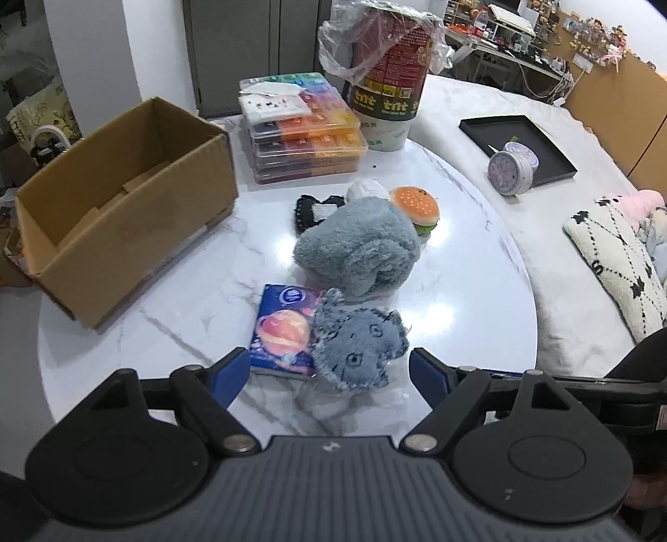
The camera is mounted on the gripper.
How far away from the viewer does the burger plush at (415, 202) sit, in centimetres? 30.6 cm
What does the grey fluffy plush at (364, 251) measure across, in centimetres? 8.4 cm
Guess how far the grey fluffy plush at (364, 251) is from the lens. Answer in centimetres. 21.5 cm
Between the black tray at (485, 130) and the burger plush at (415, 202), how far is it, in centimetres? 94.3 cm
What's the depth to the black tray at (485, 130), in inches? 37.8 in
